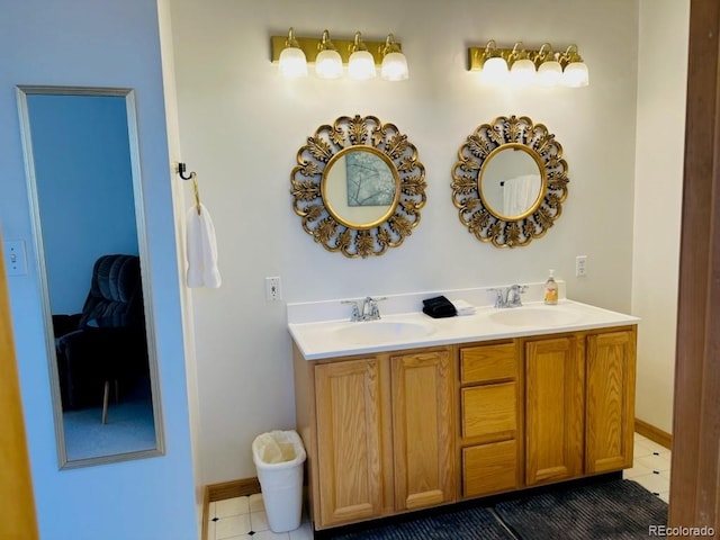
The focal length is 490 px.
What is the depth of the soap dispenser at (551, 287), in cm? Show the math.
Edge pixels: (552, 270), (551, 305)
True span ≈ 20.4 cm
Span in the image = √((552 - 551)² + (305 - 270)²) = 35 px
Depth = focal length × true span / span in the image = 490 × 20.4 / 35 = 285.6 cm
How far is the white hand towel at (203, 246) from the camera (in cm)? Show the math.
Edge pixels: (203, 205), (204, 287)
True span ≈ 35.2 cm
Span in the image = √((204 - 203)² + (287 - 205)²) = 82 px
Depth = focal length × true span / span in the image = 490 × 35.2 / 82 = 210.3 cm
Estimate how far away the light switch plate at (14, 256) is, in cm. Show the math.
Edge pixels: (14, 240), (18, 276)
True span ≈ 12.3 cm
Span in the image = √((18 - 14)² + (276 - 240)²) = 36 px
Depth = focal length × true span / span in the image = 490 × 12.3 / 36 = 167.4 cm
